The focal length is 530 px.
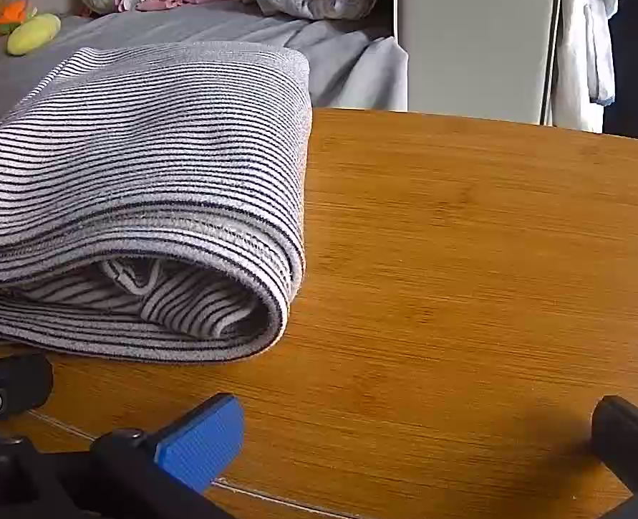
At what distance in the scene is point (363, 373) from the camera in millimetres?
170

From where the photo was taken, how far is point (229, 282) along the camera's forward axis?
0.171 metres

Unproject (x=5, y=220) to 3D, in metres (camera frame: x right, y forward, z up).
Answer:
(-0.122, 0.180, 0.016)

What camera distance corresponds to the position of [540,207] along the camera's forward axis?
236mm

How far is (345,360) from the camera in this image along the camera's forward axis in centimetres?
17.6

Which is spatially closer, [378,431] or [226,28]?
[378,431]

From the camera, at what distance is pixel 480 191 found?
252 millimetres

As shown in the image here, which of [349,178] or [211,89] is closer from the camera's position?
[211,89]

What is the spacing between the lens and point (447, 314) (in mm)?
188

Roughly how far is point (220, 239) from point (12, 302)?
4.41 inches

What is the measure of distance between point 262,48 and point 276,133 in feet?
0.315

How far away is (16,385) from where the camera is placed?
0.140 metres

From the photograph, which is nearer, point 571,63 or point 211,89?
point 211,89

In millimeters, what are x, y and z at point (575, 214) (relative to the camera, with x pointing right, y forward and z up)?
(119, 229, 22)

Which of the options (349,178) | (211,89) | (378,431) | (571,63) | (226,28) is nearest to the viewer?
(378,431)

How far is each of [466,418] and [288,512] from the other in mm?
60

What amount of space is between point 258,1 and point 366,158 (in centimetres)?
81.5

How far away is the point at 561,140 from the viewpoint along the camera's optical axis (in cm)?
29.2

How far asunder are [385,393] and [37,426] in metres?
0.121

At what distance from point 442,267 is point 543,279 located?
41 millimetres

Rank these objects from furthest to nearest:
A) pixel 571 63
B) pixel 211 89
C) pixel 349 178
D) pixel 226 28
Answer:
pixel 226 28, pixel 571 63, pixel 349 178, pixel 211 89

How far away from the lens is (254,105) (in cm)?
21.6

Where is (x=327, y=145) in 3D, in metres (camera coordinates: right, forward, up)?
(0.004, 0.307, 0.066)
